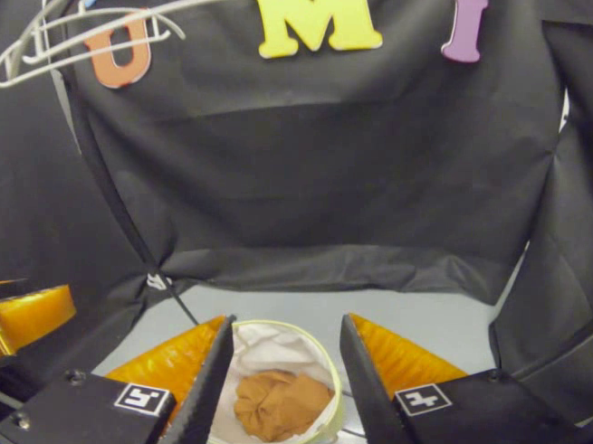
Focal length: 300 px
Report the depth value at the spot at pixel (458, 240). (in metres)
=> It's roughly 1.082 metres from the lens.
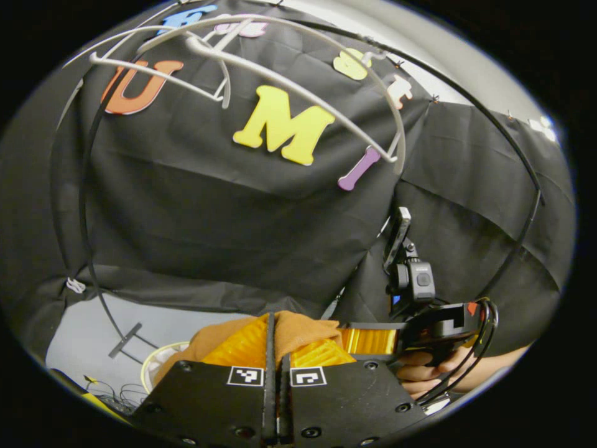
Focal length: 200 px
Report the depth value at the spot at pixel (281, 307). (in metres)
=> It's roughly 1.174 metres from the lens.
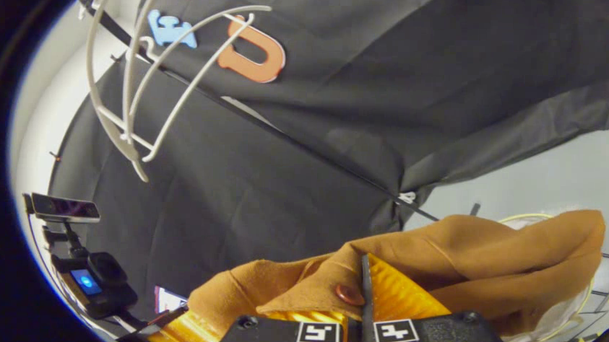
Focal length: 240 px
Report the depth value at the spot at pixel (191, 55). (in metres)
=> It's roughly 0.863 metres from the lens.
